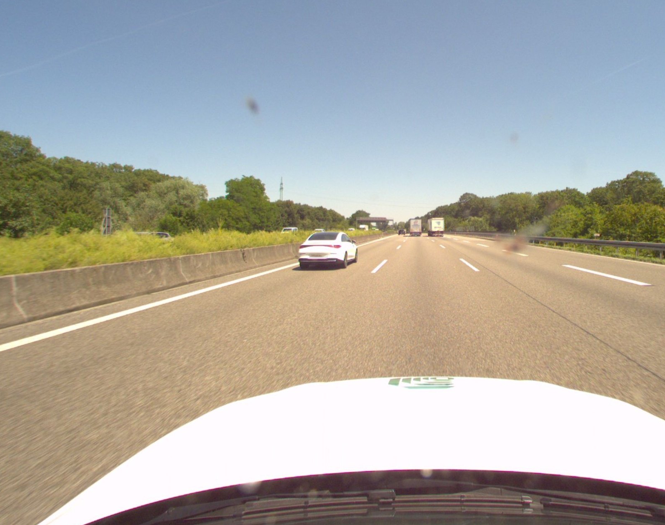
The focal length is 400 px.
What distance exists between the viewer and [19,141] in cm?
9021

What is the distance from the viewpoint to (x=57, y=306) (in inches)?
359

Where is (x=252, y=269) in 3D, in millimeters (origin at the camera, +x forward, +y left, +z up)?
(17614, 3042, -237)

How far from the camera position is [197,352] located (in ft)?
18.8

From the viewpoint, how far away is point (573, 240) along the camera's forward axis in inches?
971

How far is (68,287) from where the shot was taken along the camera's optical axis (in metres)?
9.56

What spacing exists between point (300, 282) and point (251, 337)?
6.24m

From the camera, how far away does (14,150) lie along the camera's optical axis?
88.6 meters

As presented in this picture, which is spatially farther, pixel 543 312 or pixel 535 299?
pixel 535 299

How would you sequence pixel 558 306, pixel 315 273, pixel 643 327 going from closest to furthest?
pixel 643 327 < pixel 558 306 < pixel 315 273

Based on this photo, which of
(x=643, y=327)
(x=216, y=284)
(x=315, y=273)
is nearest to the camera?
(x=643, y=327)

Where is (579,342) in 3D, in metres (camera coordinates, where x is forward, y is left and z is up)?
(4.86, -3.23, -1.05)

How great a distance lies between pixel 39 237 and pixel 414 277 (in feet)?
30.6

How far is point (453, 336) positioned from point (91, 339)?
5.26 metres

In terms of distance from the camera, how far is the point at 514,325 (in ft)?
19.8

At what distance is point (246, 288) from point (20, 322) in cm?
447

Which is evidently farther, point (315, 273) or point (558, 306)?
point (315, 273)

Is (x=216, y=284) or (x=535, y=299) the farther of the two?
(x=216, y=284)

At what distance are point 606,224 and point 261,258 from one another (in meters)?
23.0

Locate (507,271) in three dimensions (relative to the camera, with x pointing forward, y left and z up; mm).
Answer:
(13358, -6173, -336)

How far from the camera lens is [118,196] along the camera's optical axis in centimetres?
6974

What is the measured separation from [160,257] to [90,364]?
24.4 feet

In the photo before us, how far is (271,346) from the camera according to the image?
5.82 m
